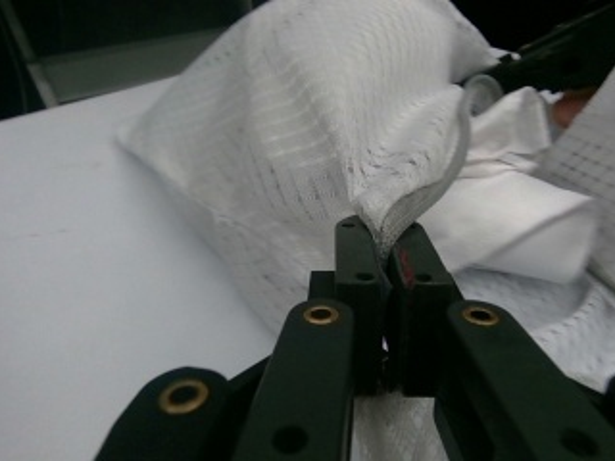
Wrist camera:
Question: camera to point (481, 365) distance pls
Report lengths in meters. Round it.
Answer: Close to 0.06m.

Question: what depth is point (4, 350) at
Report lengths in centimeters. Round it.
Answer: 18cm or so.

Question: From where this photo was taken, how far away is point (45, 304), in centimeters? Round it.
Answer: Close to 19cm.

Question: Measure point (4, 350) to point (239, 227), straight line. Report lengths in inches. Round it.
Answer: They're about 4in apart.

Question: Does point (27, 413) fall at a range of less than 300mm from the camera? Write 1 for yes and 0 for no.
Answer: 1

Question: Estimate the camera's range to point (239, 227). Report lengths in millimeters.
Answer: 186mm from the camera.

